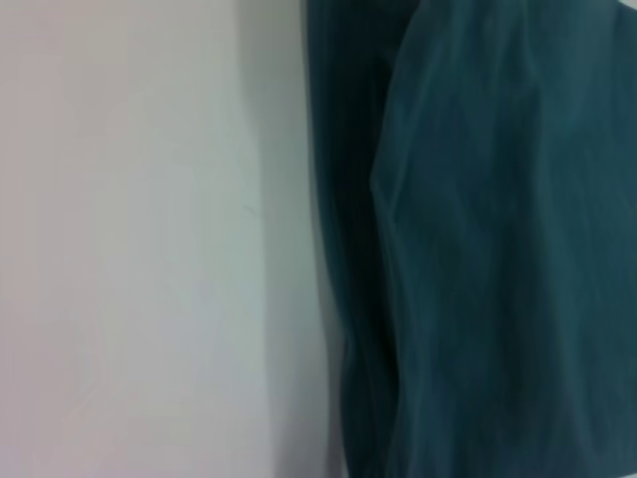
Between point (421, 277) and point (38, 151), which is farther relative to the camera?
point (421, 277)

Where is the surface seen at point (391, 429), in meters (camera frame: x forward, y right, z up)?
(0.198, 0.026, -0.061)

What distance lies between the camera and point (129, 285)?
18.3cm

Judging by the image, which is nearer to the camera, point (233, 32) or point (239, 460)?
point (239, 460)

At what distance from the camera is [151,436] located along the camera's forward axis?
0.18 meters

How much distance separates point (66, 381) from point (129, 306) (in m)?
0.03

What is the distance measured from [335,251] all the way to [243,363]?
0.05 m

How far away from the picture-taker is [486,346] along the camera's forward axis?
22.1cm

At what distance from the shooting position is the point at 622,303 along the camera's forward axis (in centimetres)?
27.7

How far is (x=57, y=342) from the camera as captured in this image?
170 mm

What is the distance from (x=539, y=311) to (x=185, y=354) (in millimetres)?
132

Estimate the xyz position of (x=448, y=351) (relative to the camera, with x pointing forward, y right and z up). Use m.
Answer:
(0.213, 0.048, -0.038)

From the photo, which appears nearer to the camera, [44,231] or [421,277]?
[44,231]

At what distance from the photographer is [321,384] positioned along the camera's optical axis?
0.680ft

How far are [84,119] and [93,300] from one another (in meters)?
0.06

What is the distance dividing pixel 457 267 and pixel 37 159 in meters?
0.14

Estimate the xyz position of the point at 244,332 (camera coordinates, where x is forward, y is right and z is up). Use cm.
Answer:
(19.8, -2.2, -2.9)

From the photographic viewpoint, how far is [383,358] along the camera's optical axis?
0.20 m

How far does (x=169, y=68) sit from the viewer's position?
0.672 feet

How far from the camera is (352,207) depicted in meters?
0.22

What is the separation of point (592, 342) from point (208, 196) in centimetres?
17.1
